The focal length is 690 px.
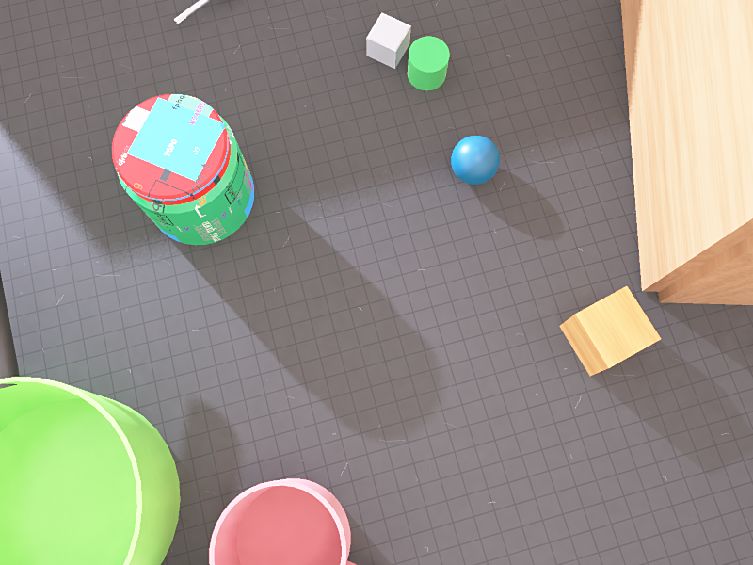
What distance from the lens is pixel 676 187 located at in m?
0.497

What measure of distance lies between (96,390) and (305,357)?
16.5 cm

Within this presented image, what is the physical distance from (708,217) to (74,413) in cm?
47.8

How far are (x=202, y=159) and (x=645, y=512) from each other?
416 mm

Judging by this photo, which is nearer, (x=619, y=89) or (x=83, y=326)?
(x=83, y=326)

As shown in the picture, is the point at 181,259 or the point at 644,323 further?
the point at 181,259

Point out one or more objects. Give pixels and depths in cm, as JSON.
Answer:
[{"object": "cylinder", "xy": [427, 63], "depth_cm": 58.0}, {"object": "cube", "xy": [388, 40], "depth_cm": 58.7}]

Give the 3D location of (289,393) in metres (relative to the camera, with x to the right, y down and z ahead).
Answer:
(-0.068, 0.087, 0.538)

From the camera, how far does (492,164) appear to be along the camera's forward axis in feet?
1.814

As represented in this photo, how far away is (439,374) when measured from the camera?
1.777 feet

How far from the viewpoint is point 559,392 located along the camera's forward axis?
0.538 meters

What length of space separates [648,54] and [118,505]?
1.784 feet

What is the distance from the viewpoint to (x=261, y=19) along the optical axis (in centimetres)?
62.5

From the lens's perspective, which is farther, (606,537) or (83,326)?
(83,326)

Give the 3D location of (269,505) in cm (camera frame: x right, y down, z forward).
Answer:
(-8.0, 16.6, 51.2)

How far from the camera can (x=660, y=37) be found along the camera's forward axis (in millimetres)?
534

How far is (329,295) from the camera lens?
0.558 meters

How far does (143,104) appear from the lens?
1.616 ft
